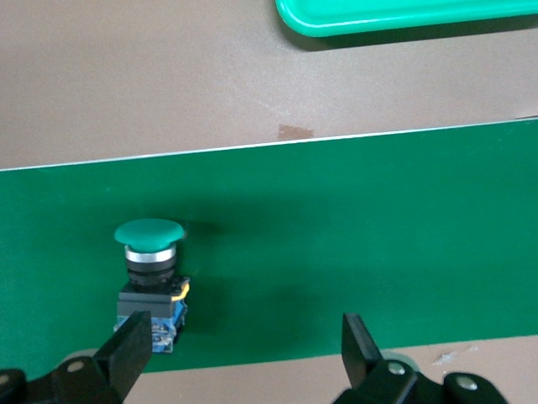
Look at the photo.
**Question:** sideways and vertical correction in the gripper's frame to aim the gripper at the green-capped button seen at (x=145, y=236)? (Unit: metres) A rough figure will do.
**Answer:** It's 0.06 metres left and 0.04 metres up in the gripper's frame.

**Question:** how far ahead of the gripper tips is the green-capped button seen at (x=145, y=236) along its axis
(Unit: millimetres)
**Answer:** Roughly 36 millimetres ahead of the tips.

